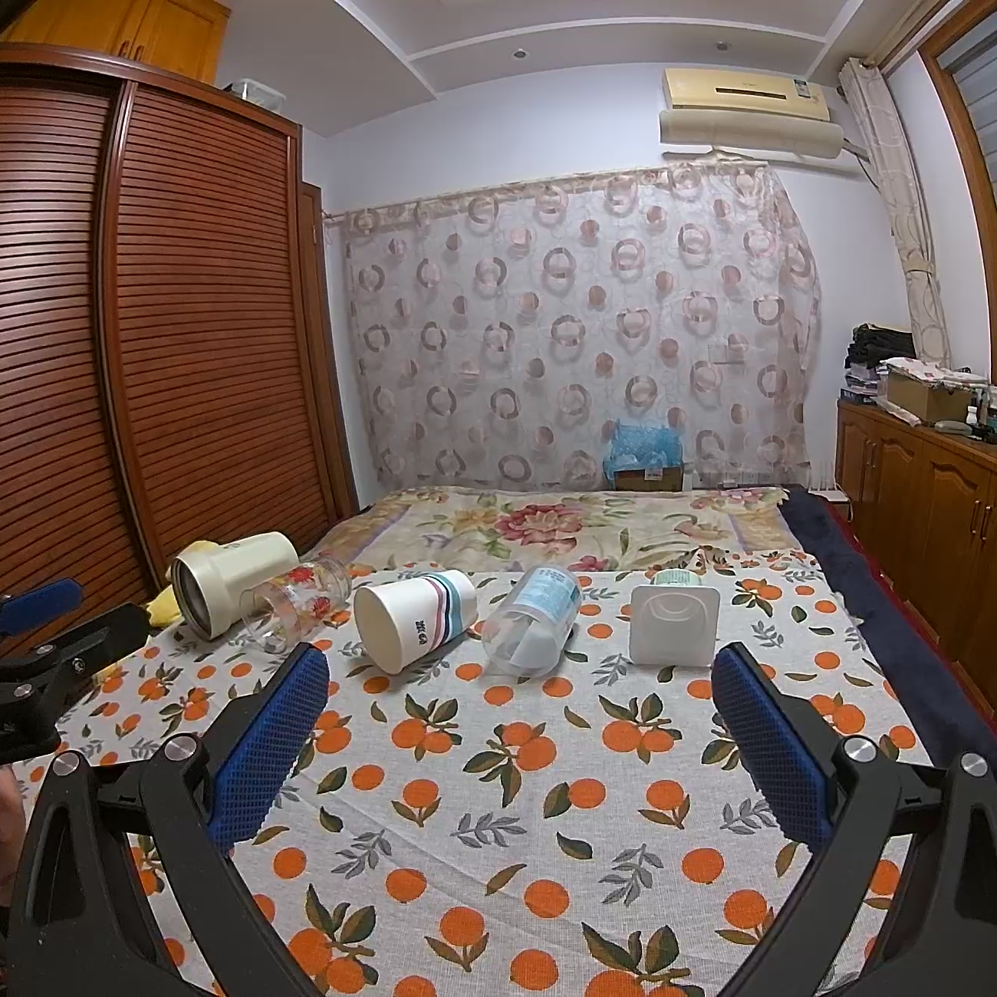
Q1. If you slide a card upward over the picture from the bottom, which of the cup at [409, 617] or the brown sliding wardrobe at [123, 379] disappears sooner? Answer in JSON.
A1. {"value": "the cup"}

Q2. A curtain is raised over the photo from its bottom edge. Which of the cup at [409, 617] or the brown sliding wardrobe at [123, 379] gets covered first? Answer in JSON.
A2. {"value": "the cup"}

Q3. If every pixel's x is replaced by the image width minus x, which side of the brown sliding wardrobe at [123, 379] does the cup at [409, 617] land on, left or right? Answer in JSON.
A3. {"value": "left"}

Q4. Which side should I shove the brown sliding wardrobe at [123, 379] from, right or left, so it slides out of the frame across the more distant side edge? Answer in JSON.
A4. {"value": "left"}

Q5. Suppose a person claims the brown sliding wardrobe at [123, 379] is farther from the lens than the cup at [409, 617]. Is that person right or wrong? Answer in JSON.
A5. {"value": "right"}

